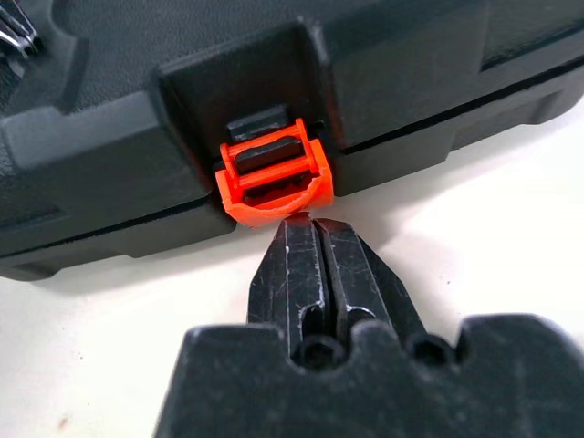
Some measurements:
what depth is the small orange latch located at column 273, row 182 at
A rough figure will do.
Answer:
Maybe 89 millimetres.
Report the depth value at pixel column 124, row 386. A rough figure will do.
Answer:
Its depth is about 104 millimetres.
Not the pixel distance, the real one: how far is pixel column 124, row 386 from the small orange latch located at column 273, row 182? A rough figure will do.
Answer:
Roughly 74 millimetres.
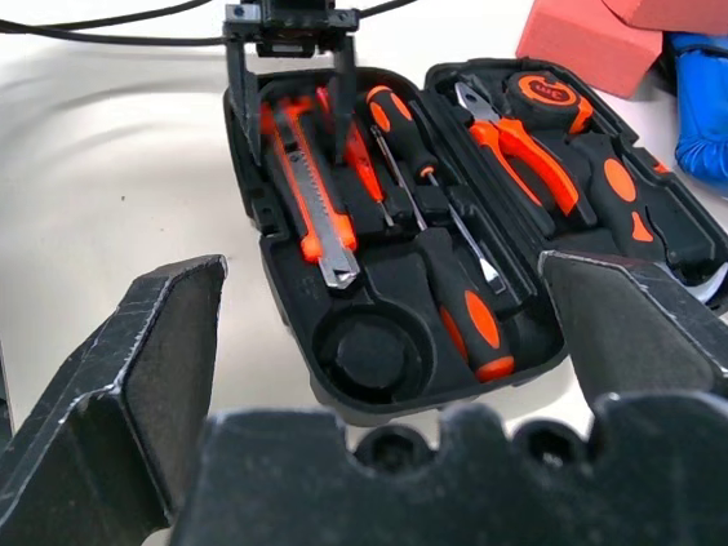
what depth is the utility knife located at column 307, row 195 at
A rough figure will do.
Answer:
Maybe 278 millimetres.
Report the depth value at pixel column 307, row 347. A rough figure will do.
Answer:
Its depth is about 224 millimetres.
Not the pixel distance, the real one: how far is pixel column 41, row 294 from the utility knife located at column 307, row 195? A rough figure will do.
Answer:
Roughly 140 millimetres.
